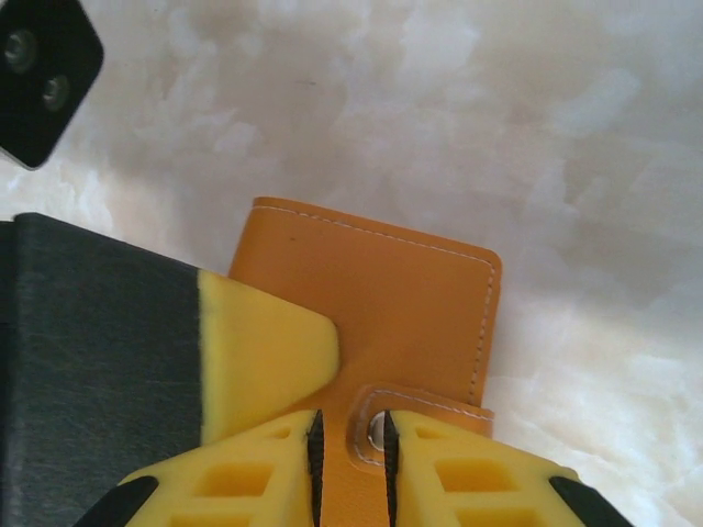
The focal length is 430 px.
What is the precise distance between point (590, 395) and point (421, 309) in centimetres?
6.6

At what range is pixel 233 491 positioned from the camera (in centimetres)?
7.2

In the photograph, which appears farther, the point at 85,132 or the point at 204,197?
the point at 85,132

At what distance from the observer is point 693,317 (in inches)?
4.79

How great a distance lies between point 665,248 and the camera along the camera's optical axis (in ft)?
0.408

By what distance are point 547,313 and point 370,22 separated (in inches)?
4.78

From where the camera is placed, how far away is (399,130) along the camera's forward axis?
155 mm

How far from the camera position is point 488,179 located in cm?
14.4

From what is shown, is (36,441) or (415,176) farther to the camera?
(415,176)

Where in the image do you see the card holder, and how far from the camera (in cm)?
(395, 302), 11.2 cm

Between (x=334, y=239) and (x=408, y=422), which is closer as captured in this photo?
(x=408, y=422)

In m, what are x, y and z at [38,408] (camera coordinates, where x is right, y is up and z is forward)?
(-0.049, -0.022, 0.066)

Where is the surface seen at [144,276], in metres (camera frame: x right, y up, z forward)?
(-0.038, -0.001, 0.079)

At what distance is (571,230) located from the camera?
0.439 ft

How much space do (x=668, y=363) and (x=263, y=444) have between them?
11.8cm

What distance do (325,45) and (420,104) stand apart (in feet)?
0.154

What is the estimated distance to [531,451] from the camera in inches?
5.45

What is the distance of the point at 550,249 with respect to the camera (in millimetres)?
136
